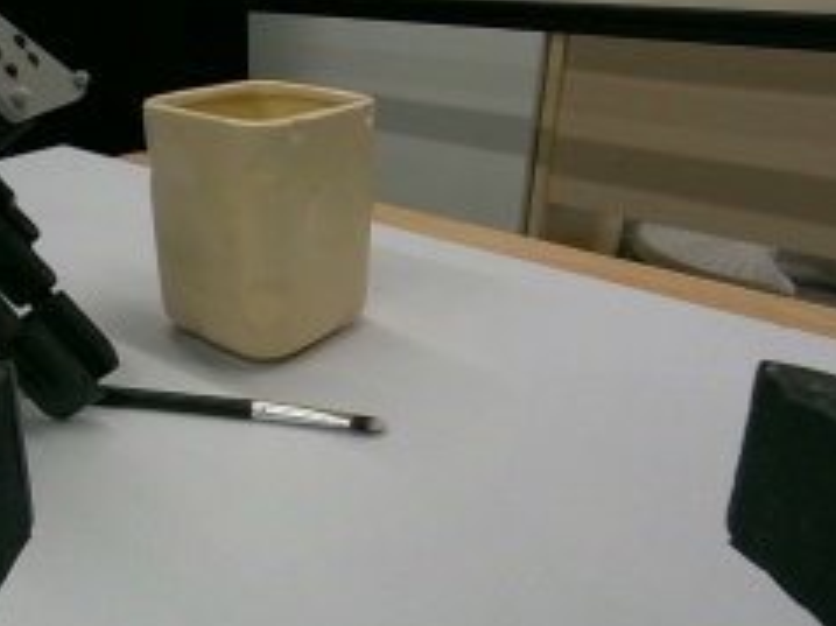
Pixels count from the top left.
Q: open gripper how much for the cup located at (264, 145) (mm)? A rough figure will do. Tell me briefly.
A: 96 mm or so.
Q: What depth does the camera see the cup located at (264, 145) at (mm)? A rough figure will do. Answer in a sentence.
A: Its depth is about 292 mm.
